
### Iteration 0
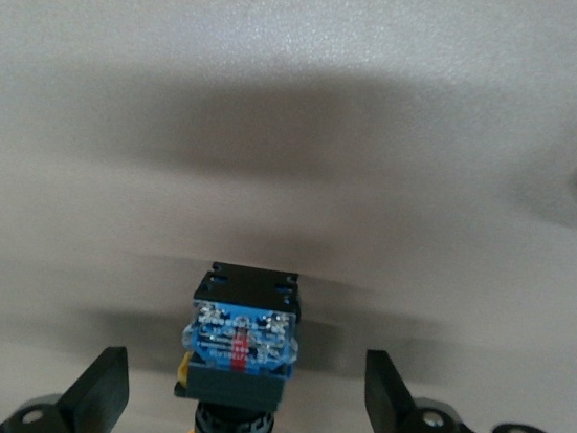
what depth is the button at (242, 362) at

12.7 cm.

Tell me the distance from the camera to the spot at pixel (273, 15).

12.3 cm.

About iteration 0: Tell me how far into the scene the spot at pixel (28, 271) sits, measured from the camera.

15.6 cm.


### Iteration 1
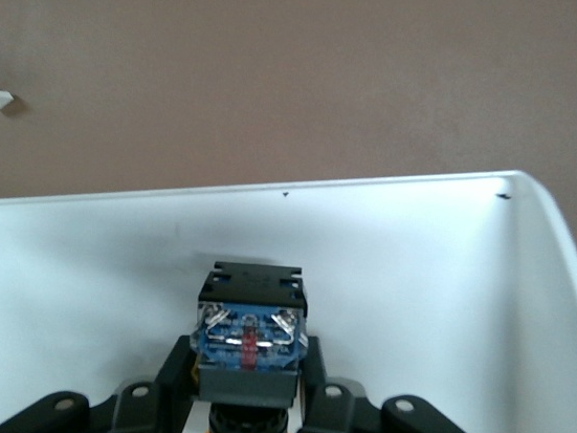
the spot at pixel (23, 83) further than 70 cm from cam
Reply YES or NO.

NO.

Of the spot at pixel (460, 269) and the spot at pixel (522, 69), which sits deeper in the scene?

The spot at pixel (522, 69).

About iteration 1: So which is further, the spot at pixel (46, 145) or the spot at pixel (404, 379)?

The spot at pixel (46, 145).

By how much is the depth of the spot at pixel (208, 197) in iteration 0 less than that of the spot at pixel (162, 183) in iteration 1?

25.3 cm.


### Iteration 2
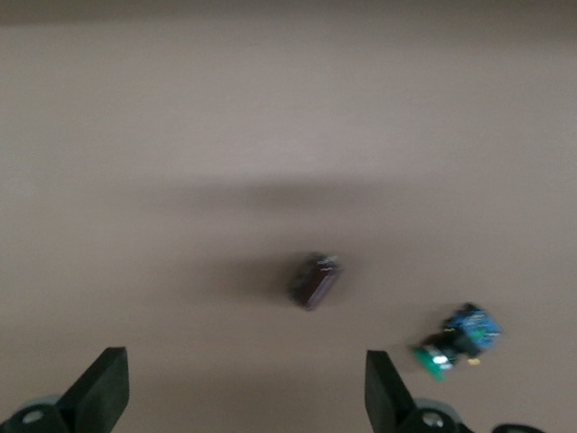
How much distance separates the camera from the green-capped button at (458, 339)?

39.5 cm.

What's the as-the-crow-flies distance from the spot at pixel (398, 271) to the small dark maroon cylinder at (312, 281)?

9.1 cm.

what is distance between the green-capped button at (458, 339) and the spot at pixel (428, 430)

32.7 cm.

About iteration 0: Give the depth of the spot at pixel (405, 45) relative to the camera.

12.3 cm.

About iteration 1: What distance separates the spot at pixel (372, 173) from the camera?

37.7 cm.

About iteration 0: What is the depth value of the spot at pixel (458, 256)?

14.3 cm.

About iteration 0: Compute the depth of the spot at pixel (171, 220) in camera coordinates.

14.6 cm.

